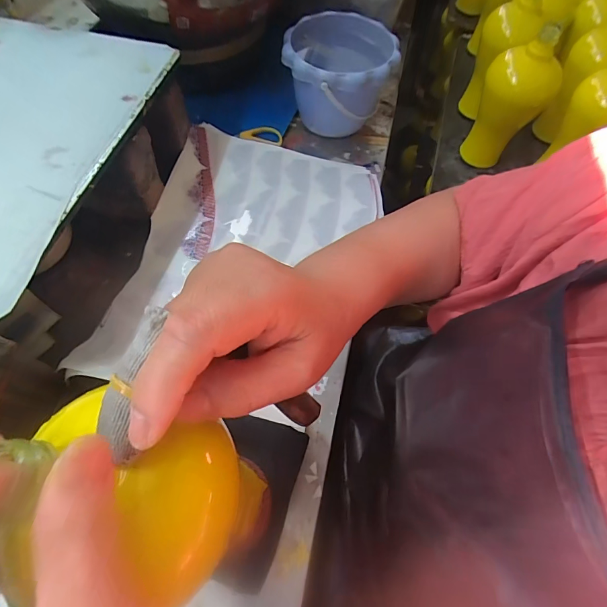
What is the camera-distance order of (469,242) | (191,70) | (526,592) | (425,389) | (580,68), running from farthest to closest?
(580,68)
(191,70)
(469,242)
(425,389)
(526,592)

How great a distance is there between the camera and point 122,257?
0.464 meters

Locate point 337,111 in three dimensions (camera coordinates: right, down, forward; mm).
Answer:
(47, -269, 526)

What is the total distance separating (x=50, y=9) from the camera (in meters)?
0.628

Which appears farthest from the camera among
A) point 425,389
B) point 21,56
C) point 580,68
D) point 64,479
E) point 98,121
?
point 580,68

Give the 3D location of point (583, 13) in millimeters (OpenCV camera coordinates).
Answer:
(511, -530, 685)

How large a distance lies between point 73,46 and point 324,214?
0.352 meters

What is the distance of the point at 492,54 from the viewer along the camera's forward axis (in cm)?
70.0

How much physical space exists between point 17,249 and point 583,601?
1.382 ft

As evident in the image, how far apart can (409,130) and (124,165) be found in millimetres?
963

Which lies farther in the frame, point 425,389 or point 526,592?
point 425,389

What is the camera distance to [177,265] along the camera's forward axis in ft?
1.497

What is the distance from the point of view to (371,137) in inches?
23.49

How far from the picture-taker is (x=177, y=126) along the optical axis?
468 millimetres

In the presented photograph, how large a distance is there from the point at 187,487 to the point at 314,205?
1.389 ft

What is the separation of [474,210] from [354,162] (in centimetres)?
30.8

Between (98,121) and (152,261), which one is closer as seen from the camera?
(98,121)

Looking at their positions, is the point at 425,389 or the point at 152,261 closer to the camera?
the point at 425,389

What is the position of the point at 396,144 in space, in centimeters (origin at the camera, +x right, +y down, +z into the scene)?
(28.0, -48.2, 113.7)

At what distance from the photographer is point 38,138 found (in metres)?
0.370

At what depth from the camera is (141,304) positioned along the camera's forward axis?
16.66 inches

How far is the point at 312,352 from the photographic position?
0.572ft

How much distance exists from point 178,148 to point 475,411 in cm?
45.7
